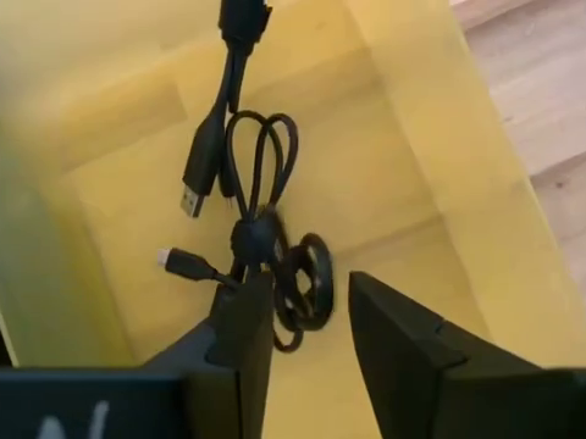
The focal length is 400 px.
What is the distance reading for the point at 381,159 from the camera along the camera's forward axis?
199 mm

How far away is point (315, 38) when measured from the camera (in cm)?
20.2

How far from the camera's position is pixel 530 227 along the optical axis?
0.197m

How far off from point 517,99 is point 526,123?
0.013 meters

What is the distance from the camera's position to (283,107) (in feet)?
0.657

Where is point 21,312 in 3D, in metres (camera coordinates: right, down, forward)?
(-0.105, 0.036, 0.147)

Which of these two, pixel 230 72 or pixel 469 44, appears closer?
pixel 230 72

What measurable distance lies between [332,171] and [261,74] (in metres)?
0.061

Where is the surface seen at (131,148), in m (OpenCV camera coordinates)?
(-0.084, -0.037, 0.201)

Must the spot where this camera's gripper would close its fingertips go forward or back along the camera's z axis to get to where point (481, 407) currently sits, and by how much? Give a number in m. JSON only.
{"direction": "back", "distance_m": 0.059}

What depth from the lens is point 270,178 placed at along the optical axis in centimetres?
19.7

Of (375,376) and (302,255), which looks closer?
(375,376)

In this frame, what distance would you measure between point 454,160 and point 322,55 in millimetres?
84

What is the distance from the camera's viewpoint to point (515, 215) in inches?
7.76

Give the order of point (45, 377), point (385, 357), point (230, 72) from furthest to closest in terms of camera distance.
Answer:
1. point (230, 72)
2. point (385, 357)
3. point (45, 377)

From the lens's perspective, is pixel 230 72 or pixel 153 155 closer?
pixel 230 72

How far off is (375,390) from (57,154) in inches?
7.52

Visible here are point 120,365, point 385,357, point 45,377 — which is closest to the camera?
point 45,377

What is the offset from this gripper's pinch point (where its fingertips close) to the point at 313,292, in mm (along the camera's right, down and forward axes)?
(2, 10, 54)

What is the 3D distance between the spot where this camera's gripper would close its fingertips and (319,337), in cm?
9.6

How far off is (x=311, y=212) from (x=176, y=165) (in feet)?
0.240

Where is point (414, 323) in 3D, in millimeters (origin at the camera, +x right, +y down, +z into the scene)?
(23, 20, 75)

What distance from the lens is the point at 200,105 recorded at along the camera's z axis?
201mm

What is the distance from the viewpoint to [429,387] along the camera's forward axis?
0.208ft

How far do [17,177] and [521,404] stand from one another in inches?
7.98

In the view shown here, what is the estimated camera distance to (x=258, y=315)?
78mm

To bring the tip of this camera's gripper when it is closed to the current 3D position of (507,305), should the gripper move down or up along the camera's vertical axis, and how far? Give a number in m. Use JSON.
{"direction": "down", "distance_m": 0.022}
